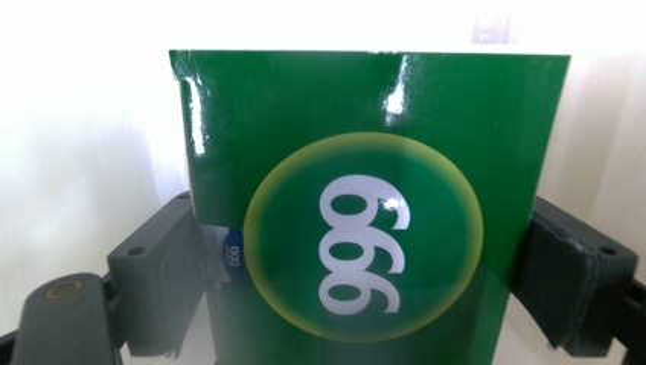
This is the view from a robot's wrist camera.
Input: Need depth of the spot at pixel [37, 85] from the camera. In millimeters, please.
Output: 147 millimeters.
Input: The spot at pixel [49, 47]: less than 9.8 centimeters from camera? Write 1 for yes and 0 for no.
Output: 0
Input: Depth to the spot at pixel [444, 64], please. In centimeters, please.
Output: 6.1 centimeters.
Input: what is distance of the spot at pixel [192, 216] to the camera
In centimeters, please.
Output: 8.1 centimeters.
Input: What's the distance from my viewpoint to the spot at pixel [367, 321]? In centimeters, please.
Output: 7.9 centimeters.
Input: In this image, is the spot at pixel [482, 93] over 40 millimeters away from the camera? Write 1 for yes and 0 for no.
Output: 1
